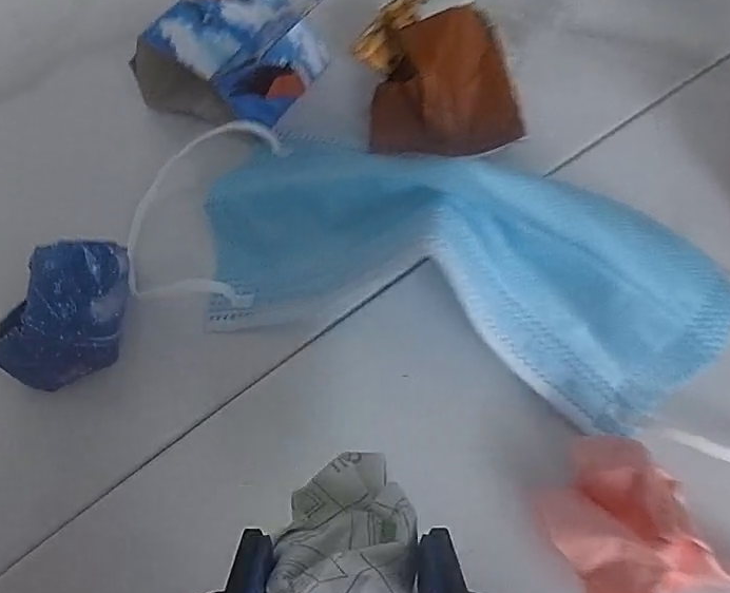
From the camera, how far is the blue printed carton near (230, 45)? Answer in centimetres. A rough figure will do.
21 cm.
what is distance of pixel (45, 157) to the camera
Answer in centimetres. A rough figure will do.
It's about 25 cm away.
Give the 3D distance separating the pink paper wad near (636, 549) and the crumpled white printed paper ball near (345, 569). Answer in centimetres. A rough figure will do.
Roughly 7 cm.
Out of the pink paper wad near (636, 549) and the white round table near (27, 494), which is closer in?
Going with the pink paper wad.
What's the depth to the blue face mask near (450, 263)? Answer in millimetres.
Maybe 150 mm.
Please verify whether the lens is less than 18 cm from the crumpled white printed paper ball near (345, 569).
Yes
